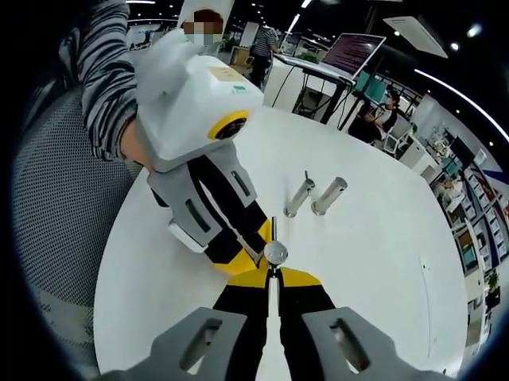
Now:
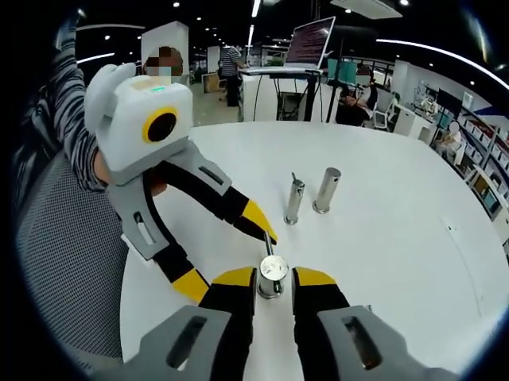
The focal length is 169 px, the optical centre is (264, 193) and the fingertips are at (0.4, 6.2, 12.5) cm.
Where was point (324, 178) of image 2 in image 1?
[331, 185]
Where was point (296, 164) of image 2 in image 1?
[309, 163]
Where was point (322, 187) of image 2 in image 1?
[326, 192]
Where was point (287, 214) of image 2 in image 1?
[288, 206]
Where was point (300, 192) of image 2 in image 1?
[309, 191]
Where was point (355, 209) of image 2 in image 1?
[348, 221]
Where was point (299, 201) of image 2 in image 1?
[304, 198]
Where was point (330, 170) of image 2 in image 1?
[339, 179]
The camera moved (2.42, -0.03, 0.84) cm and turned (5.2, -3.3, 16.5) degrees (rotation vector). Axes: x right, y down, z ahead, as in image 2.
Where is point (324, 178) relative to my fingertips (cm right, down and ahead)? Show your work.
Match in image 1: (331, 185)
Lens distortion: too large to triangulate
Depth by eye ~ 19.8 cm
Right of the camera ~ 7.4 cm
Down from the camera ~ -1.9 cm
Offset = (right, down, depth) - fingertips = (7.4, -1.9, 19.8) - (0.4, 6.2, 12.5) = (7.0, -8.1, 7.3) cm
Between the fingers? no
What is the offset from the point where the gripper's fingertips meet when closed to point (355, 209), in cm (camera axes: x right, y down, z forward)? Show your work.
Match in image 1: (348, 221)
Lens distortion: large, but it mostly cancels out here
With the camera's turn undone = (348, 221) rotated by (-5.2, 3.3, -16.5) degrees = (369, 210)
Parallax in x = 369 - 355 = 14 px
Pixels from centre = 369 - 264 = 105 px
Depth = (focal length * move right - pixels from centre * move ahead) / parallax = (169 * 2.42 - 105 * 0.84) / 14 = (408.98 - 88.2) / 14 = 320.78 / 14 = 22.9 cm
Right of the camera ~ 13.7 cm
Down from the camera ~ 2.4 cm
Offset = (right, down, depth) - fingertips = (13.7, 2.4, 22.9) - (0.4, 6.2, 12.5) = (13.3, -3.8, 10.4) cm
Between the fingers? no
